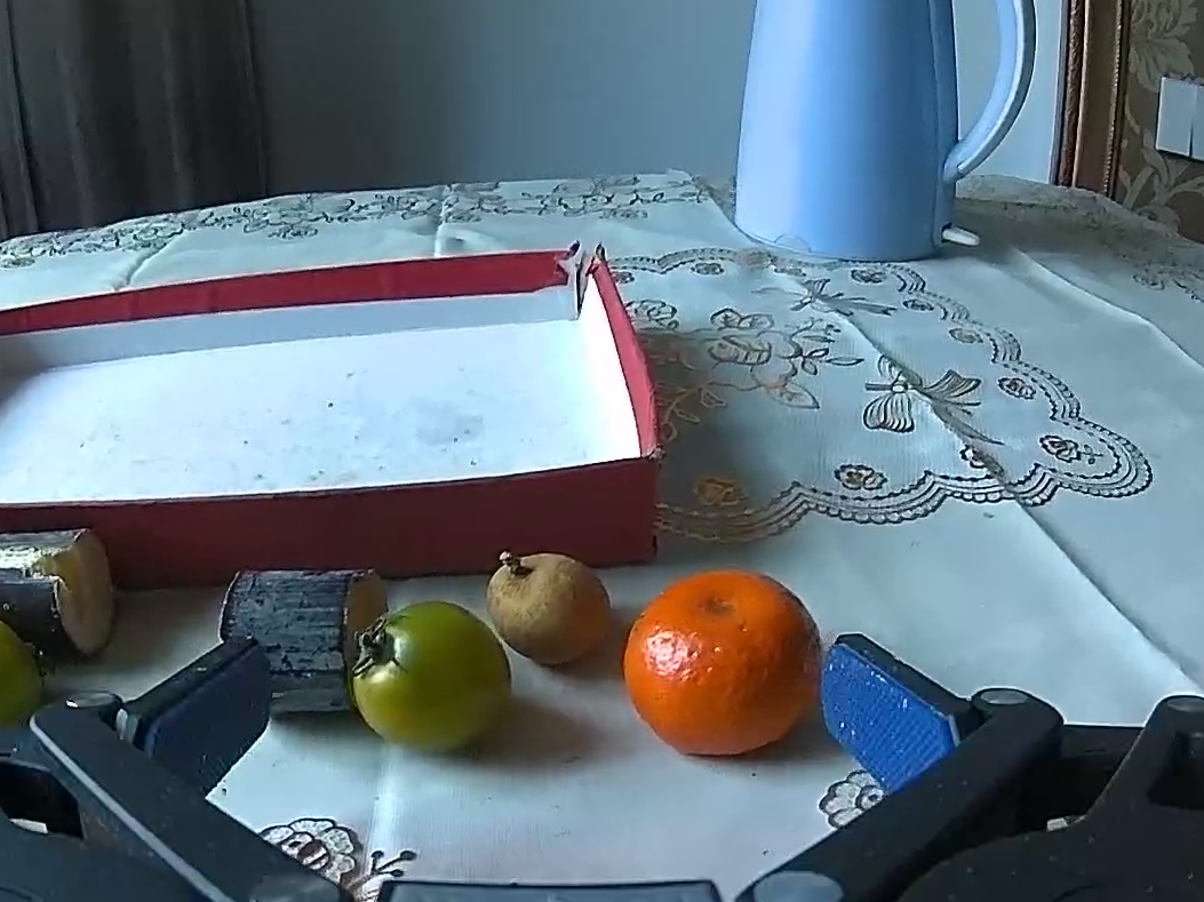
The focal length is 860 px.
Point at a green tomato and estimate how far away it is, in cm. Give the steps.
Pixel: (431, 677)
Edges: (384, 617), (473, 736)
Apparent size = sqrt((473 - 384)^2 + (736 - 617)^2) = 149 px
Actual size ≈ 3.2 cm
Depth = focal length * actual size / apparent size = 860 * 3.2 / 149 = 18.5 cm
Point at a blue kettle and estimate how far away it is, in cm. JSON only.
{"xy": [851, 151], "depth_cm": 48.2}
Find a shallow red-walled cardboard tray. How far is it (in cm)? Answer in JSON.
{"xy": [527, 342], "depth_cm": 37.7}
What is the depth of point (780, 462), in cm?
29.3
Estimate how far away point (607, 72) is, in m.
1.14
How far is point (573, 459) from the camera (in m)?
0.29
